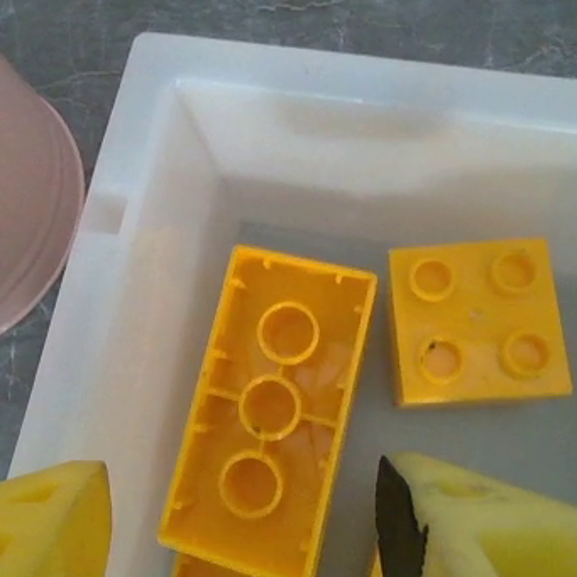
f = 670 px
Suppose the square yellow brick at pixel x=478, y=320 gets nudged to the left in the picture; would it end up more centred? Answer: Yes
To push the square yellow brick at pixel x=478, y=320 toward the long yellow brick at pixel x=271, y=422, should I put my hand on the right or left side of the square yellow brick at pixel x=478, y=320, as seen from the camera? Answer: Right
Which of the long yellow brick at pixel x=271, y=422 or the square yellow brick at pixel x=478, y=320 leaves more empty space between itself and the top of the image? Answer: The long yellow brick
